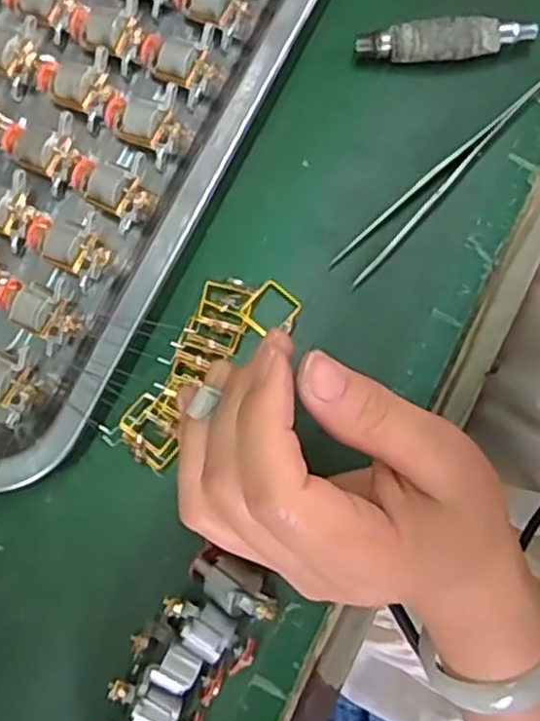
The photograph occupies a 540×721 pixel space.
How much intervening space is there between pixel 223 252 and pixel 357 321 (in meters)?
0.061

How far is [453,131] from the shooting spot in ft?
0.957

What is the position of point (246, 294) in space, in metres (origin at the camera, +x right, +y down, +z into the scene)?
(-0.009, -0.026, 0.286)

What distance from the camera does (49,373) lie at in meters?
0.300

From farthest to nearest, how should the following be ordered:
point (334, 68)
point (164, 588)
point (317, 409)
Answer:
point (334, 68) > point (164, 588) > point (317, 409)

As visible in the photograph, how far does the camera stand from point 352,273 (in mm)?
286

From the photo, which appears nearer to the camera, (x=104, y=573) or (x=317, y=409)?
(x=317, y=409)

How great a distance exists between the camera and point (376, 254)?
28.6 centimetres

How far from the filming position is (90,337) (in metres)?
0.304

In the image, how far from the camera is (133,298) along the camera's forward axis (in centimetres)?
28.2

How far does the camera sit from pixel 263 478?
19.4cm

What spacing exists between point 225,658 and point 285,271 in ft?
0.470

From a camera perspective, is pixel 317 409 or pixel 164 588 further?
pixel 164 588

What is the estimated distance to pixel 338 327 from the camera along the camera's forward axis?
0.284m

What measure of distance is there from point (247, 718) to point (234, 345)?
0.134 m

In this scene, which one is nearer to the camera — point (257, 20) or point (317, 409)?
point (317, 409)

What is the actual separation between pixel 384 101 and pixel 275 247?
0.257 feet

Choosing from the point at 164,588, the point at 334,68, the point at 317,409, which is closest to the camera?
the point at 317,409

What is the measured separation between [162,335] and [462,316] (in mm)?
116

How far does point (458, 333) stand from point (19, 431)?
17.8cm

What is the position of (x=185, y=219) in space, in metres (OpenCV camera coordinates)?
(-0.035, -0.058, 0.295)

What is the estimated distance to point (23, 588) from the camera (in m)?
0.284

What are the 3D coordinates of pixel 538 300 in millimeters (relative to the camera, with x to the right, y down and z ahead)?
(181, -41, 487)
